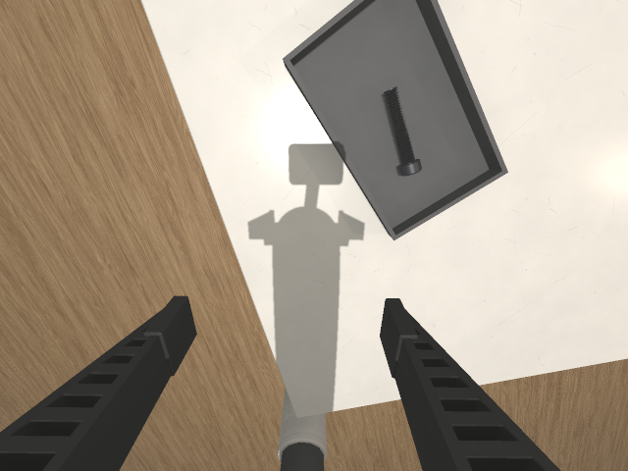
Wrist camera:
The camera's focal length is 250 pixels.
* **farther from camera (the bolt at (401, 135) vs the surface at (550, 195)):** The surface at (550, 195)
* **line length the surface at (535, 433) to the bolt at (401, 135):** 2606 millimeters
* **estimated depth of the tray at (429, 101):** 289 millimeters
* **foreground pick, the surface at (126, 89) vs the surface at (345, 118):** The surface at (345, 118)
